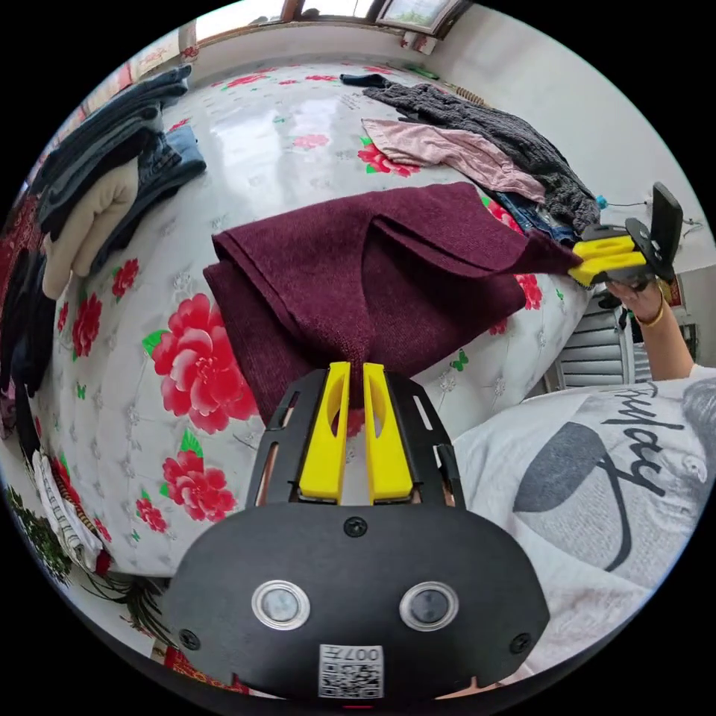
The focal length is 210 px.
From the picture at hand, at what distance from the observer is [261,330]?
0.843 ft

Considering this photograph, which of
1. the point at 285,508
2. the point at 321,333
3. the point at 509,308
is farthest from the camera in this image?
the point at 509,308

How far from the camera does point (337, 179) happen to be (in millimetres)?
329

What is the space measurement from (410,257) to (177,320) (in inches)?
15.43

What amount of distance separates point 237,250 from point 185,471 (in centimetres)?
36.2

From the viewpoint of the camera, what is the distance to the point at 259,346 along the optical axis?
0.835 ft

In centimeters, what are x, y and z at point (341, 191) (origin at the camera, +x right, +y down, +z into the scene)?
(-3.5, -33.6, 32.8)

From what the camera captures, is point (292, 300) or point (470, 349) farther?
point (470, 349)

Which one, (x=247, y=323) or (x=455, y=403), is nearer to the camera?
(x=247, y=323)

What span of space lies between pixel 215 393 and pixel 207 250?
9.60 inches

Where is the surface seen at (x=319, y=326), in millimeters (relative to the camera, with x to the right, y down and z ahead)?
(-48, -44, 245)

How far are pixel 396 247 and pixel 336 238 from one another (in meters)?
0.096

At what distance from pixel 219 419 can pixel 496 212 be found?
2.613 feet

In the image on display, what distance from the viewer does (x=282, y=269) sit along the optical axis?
255 mm

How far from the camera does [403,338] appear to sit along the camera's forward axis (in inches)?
11.63

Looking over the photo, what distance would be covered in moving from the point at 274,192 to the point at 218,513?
1.941 feet

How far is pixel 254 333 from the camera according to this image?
25.5 centimetres

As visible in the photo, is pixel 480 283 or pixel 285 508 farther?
pixel 480 283

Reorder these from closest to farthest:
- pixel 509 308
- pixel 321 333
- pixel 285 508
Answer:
1. pixel 285 508
2. pixel 321 333
3. pixel 509 308

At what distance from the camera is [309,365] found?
259mm

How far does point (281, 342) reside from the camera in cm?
26.0

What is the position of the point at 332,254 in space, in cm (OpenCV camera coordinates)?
(-3.9, -15.4, 27.3)

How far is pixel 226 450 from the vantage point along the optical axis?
0.873ft
